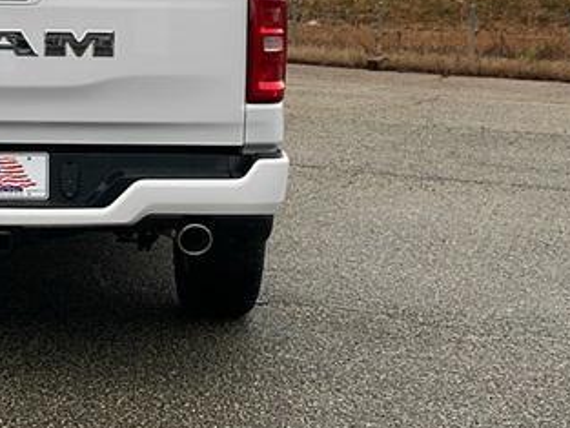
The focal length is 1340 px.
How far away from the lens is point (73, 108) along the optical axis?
4740 millimetres

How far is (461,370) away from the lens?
5294 millimetres

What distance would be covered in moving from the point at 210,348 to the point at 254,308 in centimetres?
64

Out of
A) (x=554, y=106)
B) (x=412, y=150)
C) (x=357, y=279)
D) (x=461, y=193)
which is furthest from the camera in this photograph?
(x=554, y=106)

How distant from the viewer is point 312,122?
12958 mm

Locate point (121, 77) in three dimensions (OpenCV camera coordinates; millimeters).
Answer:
(-579, -485, 4741)

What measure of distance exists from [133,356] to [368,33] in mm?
19635

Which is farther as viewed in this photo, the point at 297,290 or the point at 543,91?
the point at 543,91

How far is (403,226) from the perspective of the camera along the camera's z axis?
8.03m

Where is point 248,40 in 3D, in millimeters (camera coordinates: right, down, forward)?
(-130, -619, 4821)

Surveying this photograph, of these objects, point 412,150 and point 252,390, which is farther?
point 412,150

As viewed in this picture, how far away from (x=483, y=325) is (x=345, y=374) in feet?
3.44

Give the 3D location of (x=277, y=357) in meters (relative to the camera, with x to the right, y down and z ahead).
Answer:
(-0.03, 0.56, 5.31)

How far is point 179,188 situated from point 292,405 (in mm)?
848

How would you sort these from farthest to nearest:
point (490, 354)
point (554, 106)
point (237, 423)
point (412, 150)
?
point (554, 106) → point (412, 150) → point (490, 354) → point (237, 423)

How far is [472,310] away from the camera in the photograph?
20.4ft

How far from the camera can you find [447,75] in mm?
19911

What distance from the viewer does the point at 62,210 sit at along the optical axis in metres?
4.76

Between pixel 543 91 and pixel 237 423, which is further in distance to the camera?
pixel 543 91

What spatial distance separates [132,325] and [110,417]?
1142mm

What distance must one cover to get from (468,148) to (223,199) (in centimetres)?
710

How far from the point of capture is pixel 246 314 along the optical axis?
5.85m

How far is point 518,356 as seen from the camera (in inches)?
219
